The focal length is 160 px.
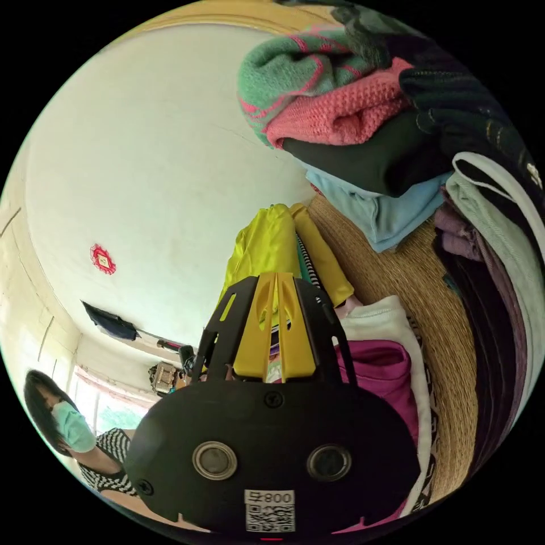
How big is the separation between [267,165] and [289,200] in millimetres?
217

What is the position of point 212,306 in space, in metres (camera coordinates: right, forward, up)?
(-0.561, 1.355, -0.269)

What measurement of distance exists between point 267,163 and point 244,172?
118 mm

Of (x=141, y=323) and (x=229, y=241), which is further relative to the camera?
(x=141, y=323)

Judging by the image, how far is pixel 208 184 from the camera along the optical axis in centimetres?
68.7

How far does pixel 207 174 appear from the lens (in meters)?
0.651

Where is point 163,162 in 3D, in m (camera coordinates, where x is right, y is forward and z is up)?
(-0.560, 0.555, 0.571)

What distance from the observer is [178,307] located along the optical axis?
134.5 centimetres

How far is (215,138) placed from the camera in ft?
1.739

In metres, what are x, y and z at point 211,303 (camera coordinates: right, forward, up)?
(-0.560, 1.328, -0.234)

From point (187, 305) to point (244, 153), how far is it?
51.01 inches

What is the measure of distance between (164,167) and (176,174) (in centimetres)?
8.2

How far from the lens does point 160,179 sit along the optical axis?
61.5cm

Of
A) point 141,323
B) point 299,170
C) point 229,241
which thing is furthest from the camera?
point 141,323

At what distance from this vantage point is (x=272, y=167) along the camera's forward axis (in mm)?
663

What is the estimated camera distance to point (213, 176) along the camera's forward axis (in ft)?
2.180

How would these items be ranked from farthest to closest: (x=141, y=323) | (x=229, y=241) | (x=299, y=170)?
1. (x=141, y=323)
2. (x=229, y=241)
3. (x=299, y=170)

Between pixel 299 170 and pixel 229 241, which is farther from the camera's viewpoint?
pixel 229 241

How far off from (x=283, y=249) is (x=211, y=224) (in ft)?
2.137

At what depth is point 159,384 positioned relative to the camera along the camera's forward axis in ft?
7.642

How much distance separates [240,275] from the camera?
55.8 centimetres

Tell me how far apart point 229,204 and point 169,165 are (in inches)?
15.26
